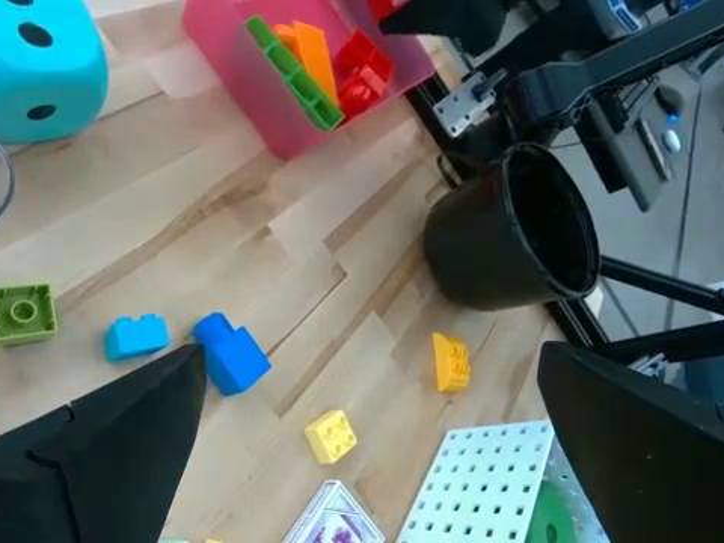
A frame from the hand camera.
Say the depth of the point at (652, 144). 1.104 metres
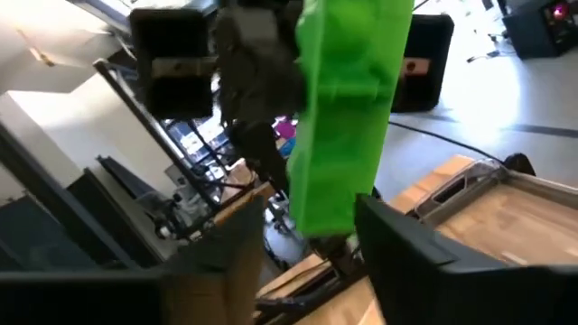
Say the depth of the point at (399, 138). 3.240 metres
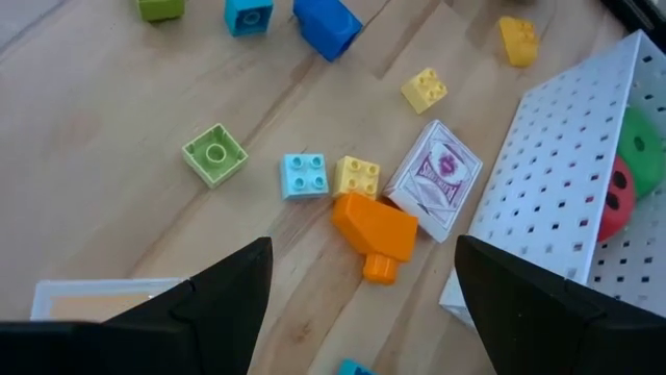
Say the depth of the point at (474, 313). 0.095 metres
